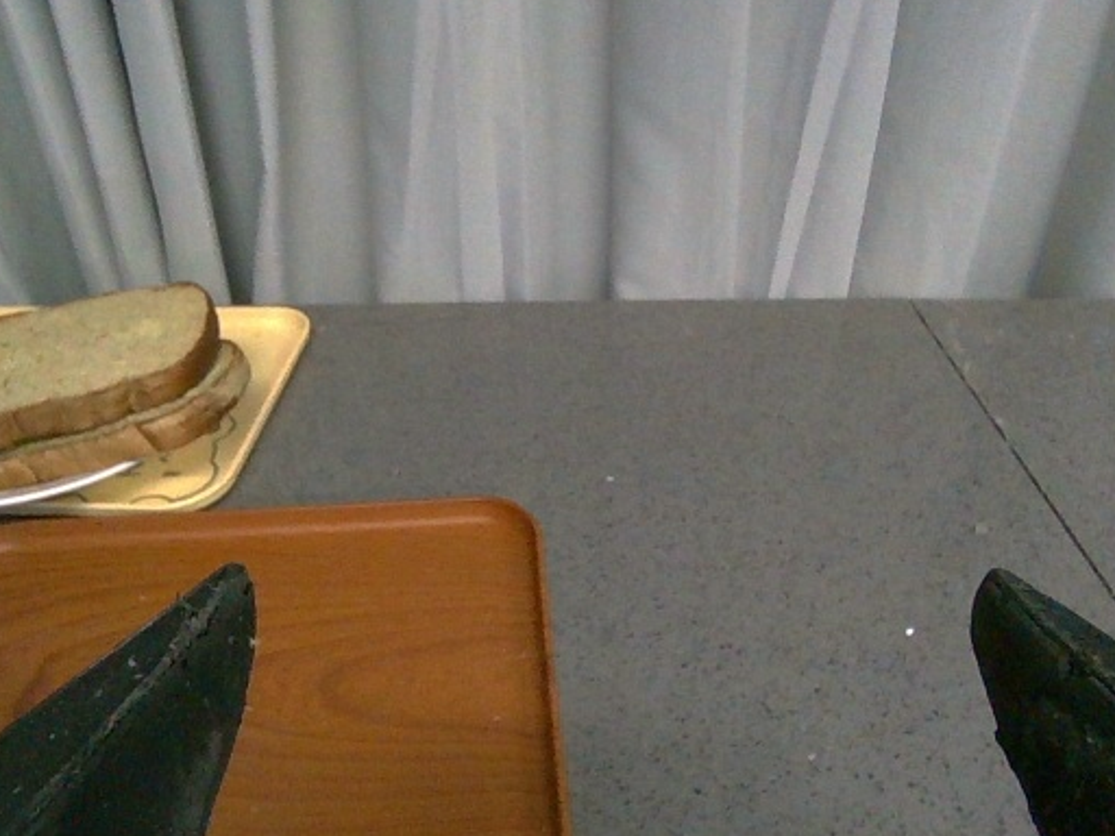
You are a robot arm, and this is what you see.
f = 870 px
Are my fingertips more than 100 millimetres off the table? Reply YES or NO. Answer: YES
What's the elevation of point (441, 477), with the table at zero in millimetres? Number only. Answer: 0
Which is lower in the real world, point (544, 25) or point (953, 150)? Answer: point (953, 150)
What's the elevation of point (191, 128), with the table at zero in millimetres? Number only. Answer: 145
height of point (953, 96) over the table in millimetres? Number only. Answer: 167
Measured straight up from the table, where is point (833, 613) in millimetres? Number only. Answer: 0
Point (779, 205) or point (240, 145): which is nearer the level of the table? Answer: point (779, 205)
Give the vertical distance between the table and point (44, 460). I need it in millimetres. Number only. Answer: 43
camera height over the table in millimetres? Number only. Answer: 316
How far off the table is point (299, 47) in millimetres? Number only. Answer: 199
